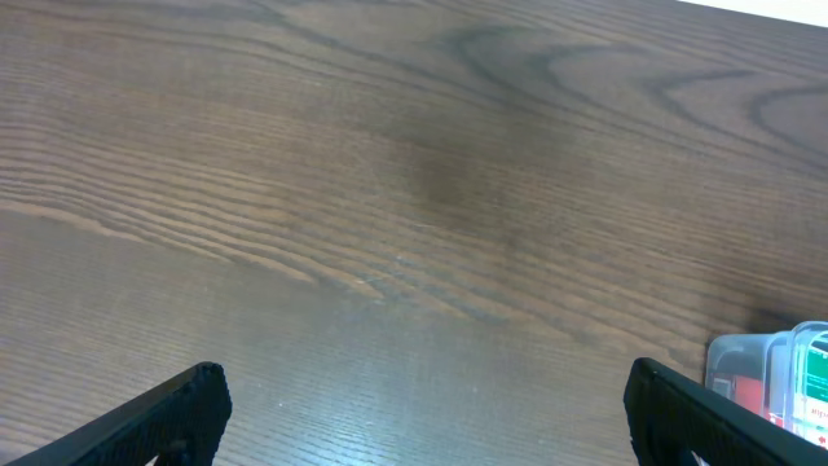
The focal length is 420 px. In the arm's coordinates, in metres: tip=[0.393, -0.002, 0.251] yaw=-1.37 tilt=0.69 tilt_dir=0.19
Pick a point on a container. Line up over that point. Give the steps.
Container: pixel (766, 368)
Where the gripper would land: (409, 346)
Error right in the picture ≈ 0.252 m
Error up in the picture ≈ -0.011 m
Picture right, in the arm's axes = (cos(yaw), sin(yaw)) = (cos(-1.37), sin(-1.37)) = (0.199, -0.980)
Picture up, in the arm's axes = (-sin(yaw), cos(yaw)) = (0.980, 0.199)
Move = error right * picture right + error up * picture up = 0.252 * (0.199, -0.980) + (-0.011) * (0.980, 0.199) = (0.039, -0.249) m
Goal = tip + move = (0.393, -0.002) + (0.039, -0.249) = (0.432, -0.251) m
Length of the move = sqrt(0.039^2 + (-0.249)^2) = 0.252 m
Already lined up (within 0.02 m)? 0.252 >= 0.02, so no
